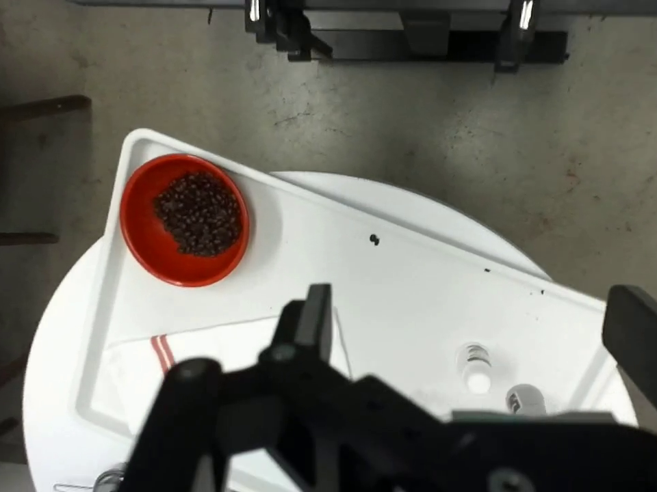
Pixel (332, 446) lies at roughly 9.7 cm from the camera.
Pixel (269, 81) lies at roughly 137.6 cm from the camera.
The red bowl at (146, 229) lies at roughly 67.2 cm from the camera.
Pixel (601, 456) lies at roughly 8.4 cm from the camera.
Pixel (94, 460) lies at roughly 82.2 cm from the camera.
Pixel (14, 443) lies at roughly 185.1 cm from the camera.
